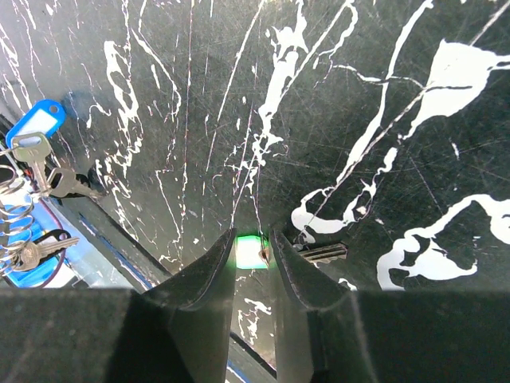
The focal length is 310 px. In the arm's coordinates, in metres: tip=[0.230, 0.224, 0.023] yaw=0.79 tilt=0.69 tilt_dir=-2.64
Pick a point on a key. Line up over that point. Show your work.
Key: at (34, 153)
Where the gripper would land: (265, 223)
Gap right in the picture ≈ -0.206 m
Gap up in the picture ≈ -0.021 m (as if seen from straight overhead; perspective puts the point's pixel above the landing spot)
Picture right, in the arm's axes = (cos(yaw), sin(yaw)) = (cos(0.79), sin(0.79)) = (0.704, 0.710)
Picture up, in the arm's axes = (-sin(yaw), cos(yaw)) = (-0.710, 0.704)
Move = gap right * picture right + gap up * picture up = -0.206 * (0.704, 0.710) + (-0.021) * (-0.710, 0.704) = (-0.130, -0.161) m
Target = tip + move = (0.230, 0.224) + (-0.130, -0.161) = (0.100, 0.063) m
Length of the move = sqrt((-0.130)^2 + (-0.161)^2) = 0.207 m
Lined up before moving (within 0.02 m)? 0.207 >= 0.02, so no
